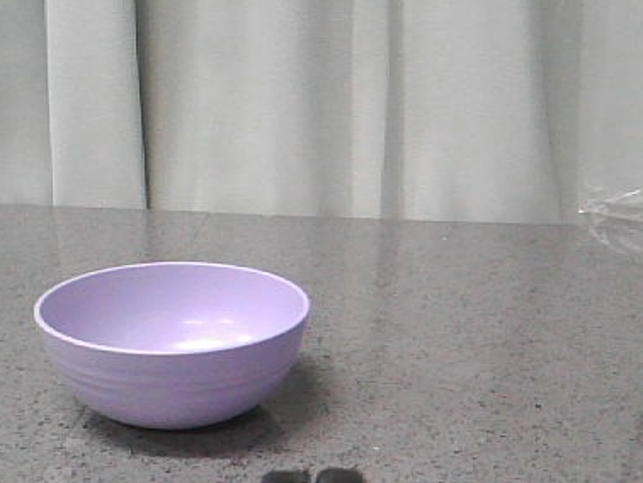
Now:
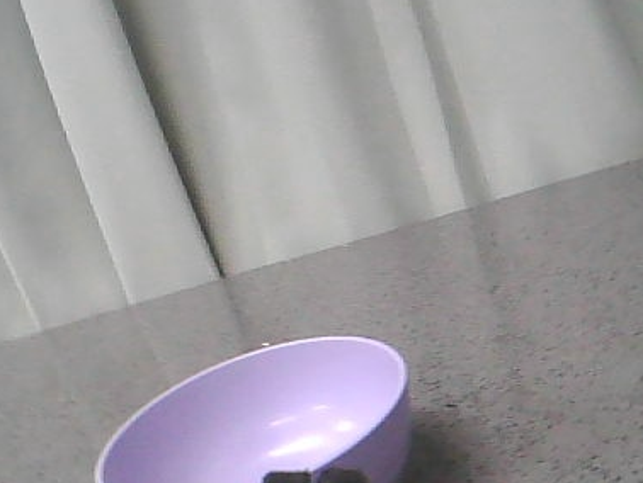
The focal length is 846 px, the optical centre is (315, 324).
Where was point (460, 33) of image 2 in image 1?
[421, 69]
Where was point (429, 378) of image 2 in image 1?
[314, 333]
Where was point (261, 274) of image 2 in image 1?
[185, 216]
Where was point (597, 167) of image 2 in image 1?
[495, 221]
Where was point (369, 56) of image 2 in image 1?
[340, 61]
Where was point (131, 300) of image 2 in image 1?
[56, 201]
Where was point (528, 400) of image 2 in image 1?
[386, 368]
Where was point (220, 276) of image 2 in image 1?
[146, 207]
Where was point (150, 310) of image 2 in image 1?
[73, 215]
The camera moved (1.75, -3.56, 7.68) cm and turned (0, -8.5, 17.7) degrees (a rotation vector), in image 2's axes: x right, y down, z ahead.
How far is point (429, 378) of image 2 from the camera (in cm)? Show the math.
Same point in image 1: (314, 333)
Lens distortion: small
Corrected for the turn = (314, 333) rotated by (0, 8.5, -17.7) degrees = (441, 314)
Parallax in y = 314 - 378 = -64 px
Pixels from centre = 314 - 324 = -10 px
Depth = (focal length · move down - pixels from centre · move ahead) / parallax = (846 · (-3.56) - (-10) · 7.68) / (-64) = (-3011.76 - (-76.8)) / (-64) = -2934.96 / (-64) = 45.9 cm
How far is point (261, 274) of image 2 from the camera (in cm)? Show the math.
Same point in image 1: (185, 216)
Lens distortion: small
Corrected for the turn = (185, 216) rotated by (0, 8.5, -17.7) degrees = (283, 242)
Parallax in y = 242 - 274 = -32 px
Pixels from centre = 242 - 324 = -82 px
Depth = (focal length · move down - pixels from centre · move ahead) / parallax = (846 · (-3.56) - (-82) · 7.68) / (-32) = (-3011.76 - (-629.76)) / (-32) = -2382 / (-32) = 74.4 cm
